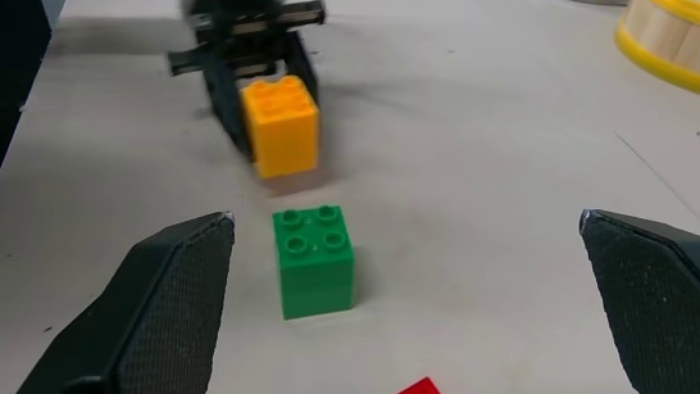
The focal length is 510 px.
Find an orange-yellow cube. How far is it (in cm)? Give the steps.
Pixel: (280, 108)
Endpoints: (276, 82), (293, 173)
Size in the image = sqrt((293 - 276)^2 + (173 - 82)^2) = 93 px
True size: about 4.9 cm
Depth = focal length * true size / size in the image = 510 * 4.9 / 93 = 26.9 cm
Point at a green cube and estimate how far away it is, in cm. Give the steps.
Pixel: (317, 256)
Endpoints: (310, 209), (321, 313)
Size in the image = sqrt((321 - 310)^2 + (313 - 209)^2) = 105 px
True size: about 4.4 cm
Depth = focal length * true size / size in the image = 510 * 4.4 / 105 = 21.4 cm
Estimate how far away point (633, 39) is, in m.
0.435
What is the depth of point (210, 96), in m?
0.287
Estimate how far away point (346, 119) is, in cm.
32.4
